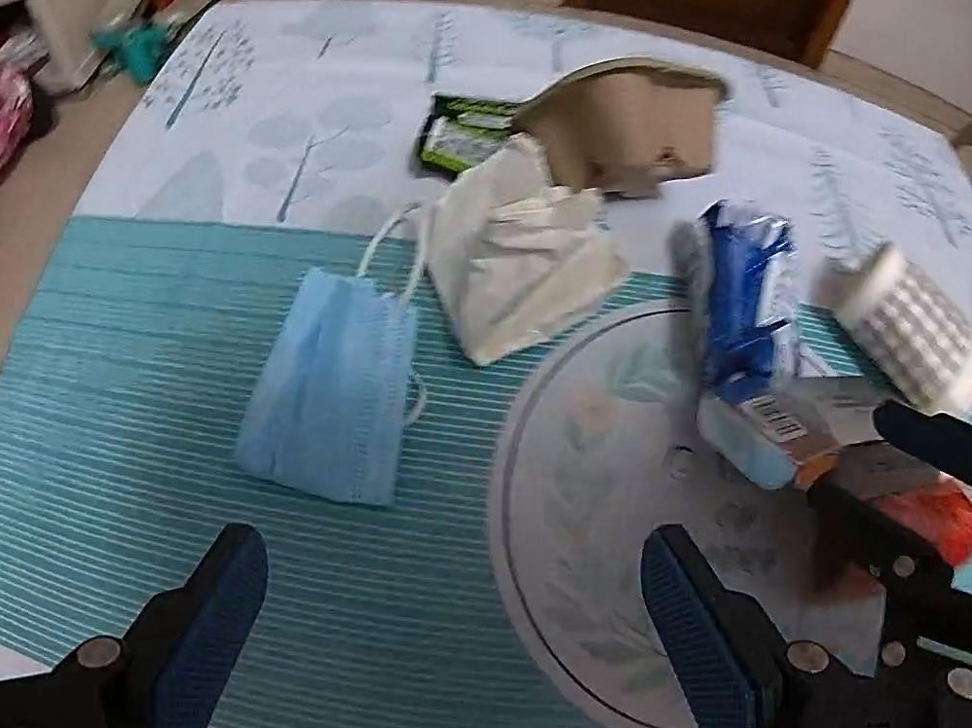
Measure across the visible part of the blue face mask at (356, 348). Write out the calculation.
Real size: about 5.2 cm
Opposite edges: (283, 324), (410, 366)
Size in pixels = sqrt((410 - 283)^2 + (366 - 324)^2) = 134 px
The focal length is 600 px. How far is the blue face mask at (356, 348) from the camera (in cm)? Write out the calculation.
Depth = focal length * real size / size in pixels = 600 * 5.2 / 134 = 23.3 cm
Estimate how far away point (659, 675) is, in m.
0.20
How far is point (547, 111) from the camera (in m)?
0.25
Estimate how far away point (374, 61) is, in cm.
35.4
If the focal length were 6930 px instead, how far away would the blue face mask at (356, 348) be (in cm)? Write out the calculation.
Depth = focal length * real size / size in pixels = 6930 * 5.2 / 134 = 268.9 cm
